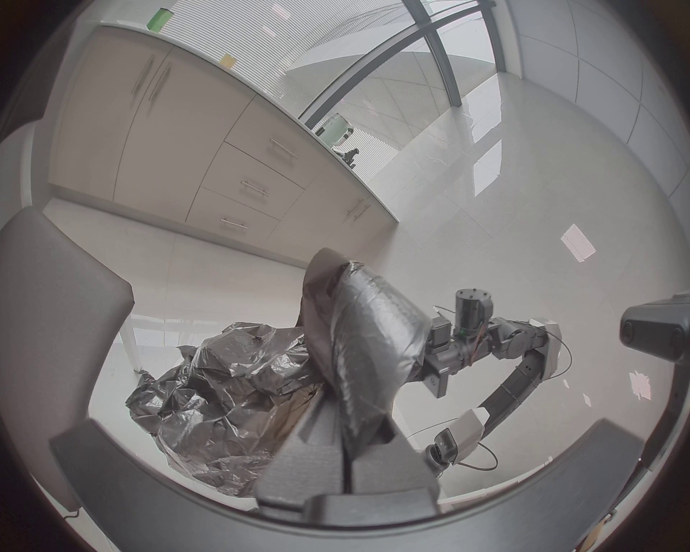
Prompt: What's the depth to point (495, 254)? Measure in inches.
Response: Somewhere near 37.4 in.

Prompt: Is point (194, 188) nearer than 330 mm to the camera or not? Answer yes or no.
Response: No

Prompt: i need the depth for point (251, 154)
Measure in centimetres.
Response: That's 64.1 cm.

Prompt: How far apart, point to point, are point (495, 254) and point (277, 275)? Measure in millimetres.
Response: It comes to 1414 mm.

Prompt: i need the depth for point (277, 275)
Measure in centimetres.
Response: Maybe 120.6 cm.

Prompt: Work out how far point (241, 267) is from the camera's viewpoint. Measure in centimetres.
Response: The depth is 99.9 cm.

